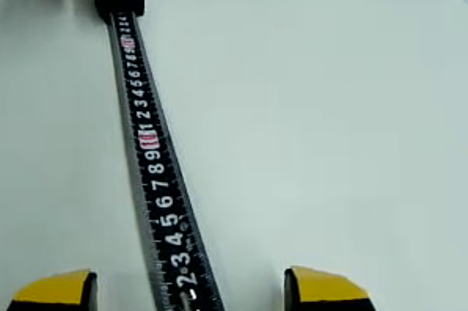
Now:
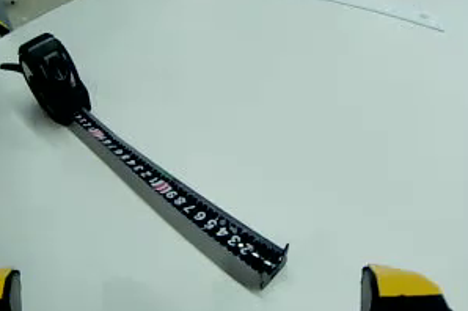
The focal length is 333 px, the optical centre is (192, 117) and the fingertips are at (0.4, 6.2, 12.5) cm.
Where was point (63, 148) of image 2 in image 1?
[90, 48]
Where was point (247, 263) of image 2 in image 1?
[172, 299]
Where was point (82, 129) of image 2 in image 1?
[116, 33]
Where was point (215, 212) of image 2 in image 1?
[184, 208]
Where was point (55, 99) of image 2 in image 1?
out of view
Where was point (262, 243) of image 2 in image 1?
[208, 287]
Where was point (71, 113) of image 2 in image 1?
[114, 12]
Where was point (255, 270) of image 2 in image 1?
out of view
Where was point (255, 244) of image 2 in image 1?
[200, 280]
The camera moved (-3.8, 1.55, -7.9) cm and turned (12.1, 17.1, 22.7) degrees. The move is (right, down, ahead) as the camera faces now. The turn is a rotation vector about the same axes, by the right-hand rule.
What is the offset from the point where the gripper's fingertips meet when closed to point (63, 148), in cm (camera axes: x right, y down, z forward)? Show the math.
Match in image 1: (90, 48)
Lens distortion: small
With the camera's turn undone = (90, 48) rotated by (-12.1, -17.1, -22.7) degrees = (-38, 186)
Shift in x = -38 - 63 = -101 px
Pixels from centre = -38 - 192 = -230 px
Depth = (focal length * move right - pixels from centre * move ahead) / shift = (333 * (-3.8) - (-230) * (-7.9)) / (-101) = (-1265.4 - 1817) / (-101) = -3082.4 / (-101) = 30.5 cm
Right of the camera ≈ -12.5 cm
Down from the camera ≈ 3.0 cm
Offset = (right, down, depth) - fingertips = (-12.5, 3.0, 30.5) - (0.4, 6.2, 12.5) = (-12.9, -3.2, 18.0) cm
Between the fingers? no
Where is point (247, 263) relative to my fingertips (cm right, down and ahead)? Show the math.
Match in image 1: (172, 299)
Lens distortion: large, but it mostly cancels out here
With the camera's turn undone = (172, 299) rotated by (-12.1, -17.1, -22.7) degrees = (163, 424)
Shift in y = 424 - 263 = 161 px
Pixels from centre = 424 - 117 = 307 px
Depth = (focal length * move down - pixels from centre * move ahead) / shift = (333 * 1.55 - 307 * (-7.9)) / 161 = (516.15 - (-2425.3)) / 161 = 2941.45 / 161 = 18.3 cm
Right of the camera ≈ 3.3 cm
Down from the camera ≈ 8.6 cm
Offset = (right, down, depth) - fingertips = (3.3, 8.6, 18.3) - (0.4, 6.2, 12.5) = (2.9, 2.4, 5.8) cm
Between the fingers? no
